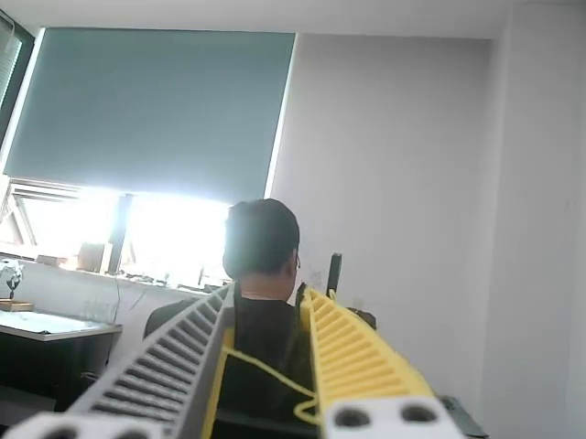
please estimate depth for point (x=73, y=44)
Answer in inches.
100.1 inches
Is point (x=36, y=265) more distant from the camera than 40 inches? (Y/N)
Y
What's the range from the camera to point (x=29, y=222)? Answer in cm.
240.3 centimeters
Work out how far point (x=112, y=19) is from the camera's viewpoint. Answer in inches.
94.3 inches
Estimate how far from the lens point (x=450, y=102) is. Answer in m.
1.876 meters
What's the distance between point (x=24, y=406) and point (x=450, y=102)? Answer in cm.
225.7 centimeters
